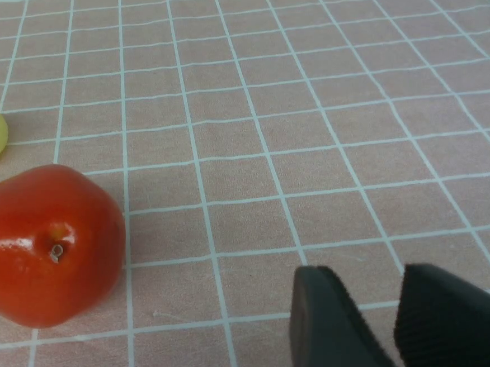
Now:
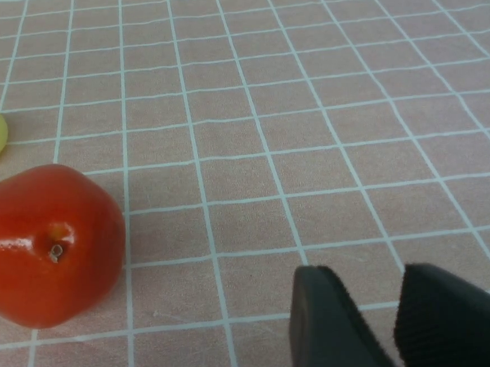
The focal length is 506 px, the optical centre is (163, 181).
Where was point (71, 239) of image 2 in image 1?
[71, 239]
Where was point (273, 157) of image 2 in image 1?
[273, 158]
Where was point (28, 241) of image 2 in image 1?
[29, 241]
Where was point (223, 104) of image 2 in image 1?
[222, 104]
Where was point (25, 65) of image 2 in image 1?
[25, 65]
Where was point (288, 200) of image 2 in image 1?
[287, 200]
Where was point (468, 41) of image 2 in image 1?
[467, 42]
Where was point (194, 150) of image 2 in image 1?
[193, 150]
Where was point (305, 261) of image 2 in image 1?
[304, 261]
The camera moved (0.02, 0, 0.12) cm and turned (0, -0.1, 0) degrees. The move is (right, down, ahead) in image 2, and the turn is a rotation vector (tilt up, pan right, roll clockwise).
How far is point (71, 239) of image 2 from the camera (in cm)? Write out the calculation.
Match in image 1: (71, 239)
Lens distortion: small
Without the rotation = (71, 239) rotated by (0, 0.1, 0) degrees = (72, 239)
Shift in x = 72 − 71 = 1 px, too small to triangulate
Depth ≈ 21.6 cm
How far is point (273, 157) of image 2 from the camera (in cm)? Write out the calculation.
Match in image 1: (273, 158)
Lens distortion: small
Without the rotation = (273, 158) rotated by (0, 0.1, 0) degrees = (274, 158)
Shift in x = 274 − 273 = 1 px, too small to triangulate
Depth ≈ 33.6 cm
